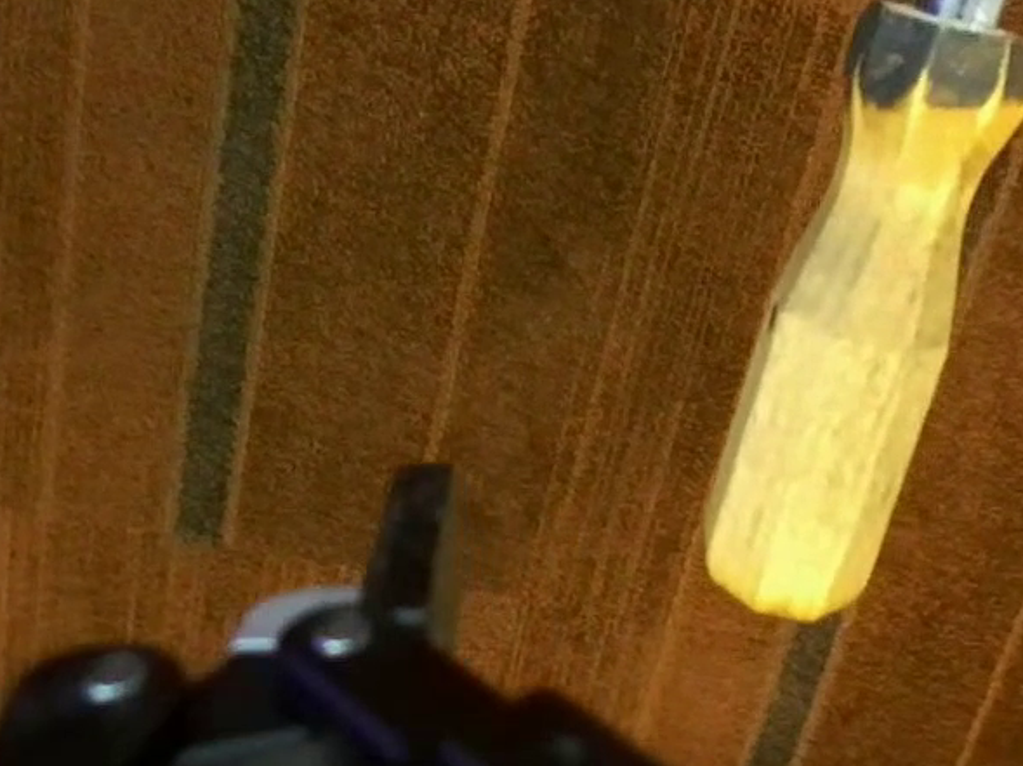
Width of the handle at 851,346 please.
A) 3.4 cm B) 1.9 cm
A
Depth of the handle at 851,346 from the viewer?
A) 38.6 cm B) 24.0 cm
B
